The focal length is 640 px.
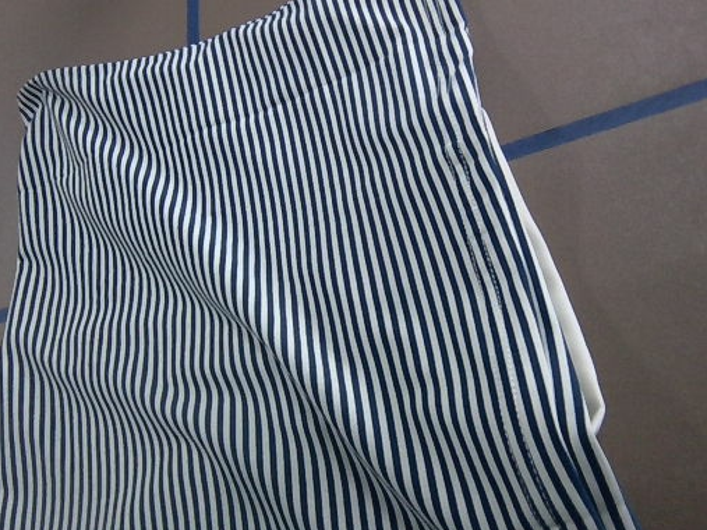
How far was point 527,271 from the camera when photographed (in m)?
0.282

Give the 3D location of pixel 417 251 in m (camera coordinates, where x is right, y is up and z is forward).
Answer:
(0.031, 0.006, 0.309)

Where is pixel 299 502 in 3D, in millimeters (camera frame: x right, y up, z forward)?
(-24, -104, 281)

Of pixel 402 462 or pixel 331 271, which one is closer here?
pixel 402 462

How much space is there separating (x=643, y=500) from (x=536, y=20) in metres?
0.239

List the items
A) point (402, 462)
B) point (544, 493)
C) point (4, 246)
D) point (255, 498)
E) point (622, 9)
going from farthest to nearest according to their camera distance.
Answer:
point (4, 246), point (622, 9), point (255, 498), point (402, 462), point (544, 493)

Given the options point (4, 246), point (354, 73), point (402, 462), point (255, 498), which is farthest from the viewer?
point (4, 246)

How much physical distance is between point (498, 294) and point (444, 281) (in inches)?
1.07

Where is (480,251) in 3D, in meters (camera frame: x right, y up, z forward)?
(0.058, 0.006, 0.294)

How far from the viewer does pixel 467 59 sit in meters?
0.333

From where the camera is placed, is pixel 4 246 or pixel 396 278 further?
pixel 4 246

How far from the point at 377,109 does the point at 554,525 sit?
22.1 centimetres

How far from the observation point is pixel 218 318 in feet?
1.124

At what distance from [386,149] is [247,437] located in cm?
16.0

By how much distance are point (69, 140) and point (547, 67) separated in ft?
1.024

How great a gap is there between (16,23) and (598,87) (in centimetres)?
48.8

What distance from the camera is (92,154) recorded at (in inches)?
16.56

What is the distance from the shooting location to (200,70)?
0.419m

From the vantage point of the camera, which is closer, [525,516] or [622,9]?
[525,516]

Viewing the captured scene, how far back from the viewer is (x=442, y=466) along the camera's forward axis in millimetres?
263

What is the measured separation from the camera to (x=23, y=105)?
1.571 ft

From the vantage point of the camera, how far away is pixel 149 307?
0.367 meters

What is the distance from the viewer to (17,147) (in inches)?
19.13
